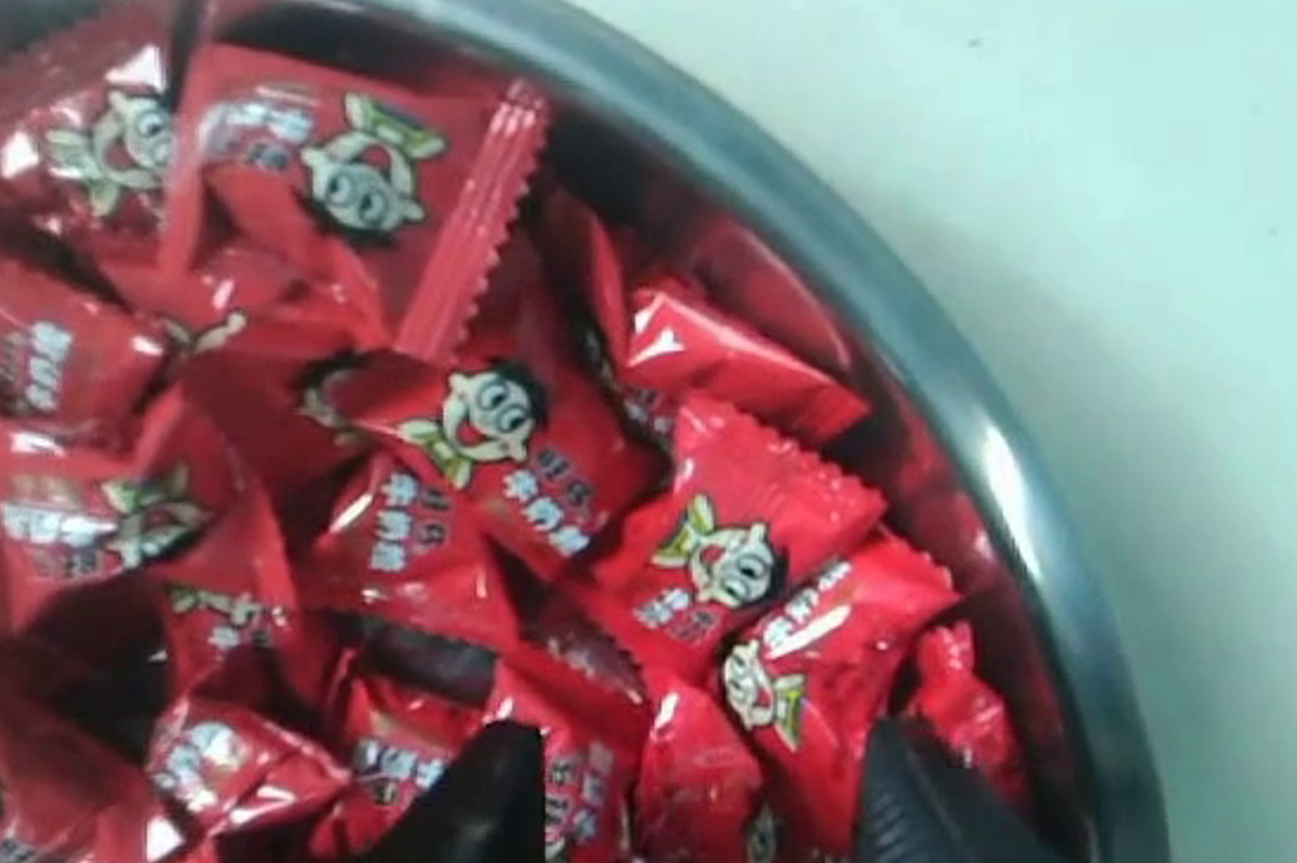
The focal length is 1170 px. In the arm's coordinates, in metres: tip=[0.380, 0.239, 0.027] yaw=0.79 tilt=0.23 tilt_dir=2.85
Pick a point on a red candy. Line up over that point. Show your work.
Red candy: at (752, 518)
Where the gripper would land: (726, 709)
Gap right in the picture ~ 0.002 m
Gap up in the picture ~ 0.025 m
Picture right, in the arm's axes = (cos(yaw), sin(yaw)) = (cos(0.79), sin(0.79)) = (0.704, 0.710)
Picture up, in the arm's axes = (-sin(yaw), cos(yaw)) = (-0.710, 0.704)
Move = gap right * picture right + gap up * picture up = 0.002 * (0.704, 0.710) + 0.025 * (-0.710, 0.704) = (-0.016, 0.019) m
Goal = tip + move = (0.380, 0.239) + (-0.016, 0.019) = (0.364, 0.258) m
Length of the move = sqrt((-0.016)**2 + 0.019**2) = 0.025 m
Lined up before the move (within 0.02 m)? 0.025 >= 0.02, so no
